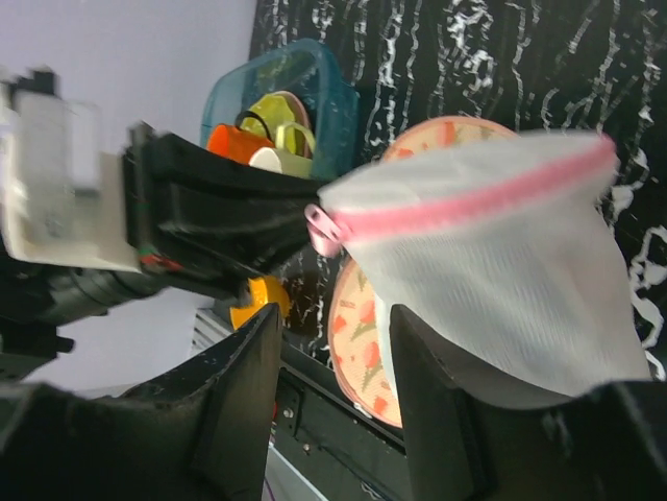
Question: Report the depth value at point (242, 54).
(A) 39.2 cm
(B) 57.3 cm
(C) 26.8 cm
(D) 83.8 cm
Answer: D

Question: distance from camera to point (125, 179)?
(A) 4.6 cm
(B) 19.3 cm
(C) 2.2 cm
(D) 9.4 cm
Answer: B

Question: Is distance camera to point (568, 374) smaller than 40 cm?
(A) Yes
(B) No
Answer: A

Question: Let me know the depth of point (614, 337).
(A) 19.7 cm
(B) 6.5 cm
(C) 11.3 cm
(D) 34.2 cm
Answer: A

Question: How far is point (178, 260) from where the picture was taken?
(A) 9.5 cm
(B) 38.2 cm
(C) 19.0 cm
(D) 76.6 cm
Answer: C

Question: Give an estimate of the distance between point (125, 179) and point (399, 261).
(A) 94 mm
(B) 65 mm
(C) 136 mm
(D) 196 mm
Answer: C

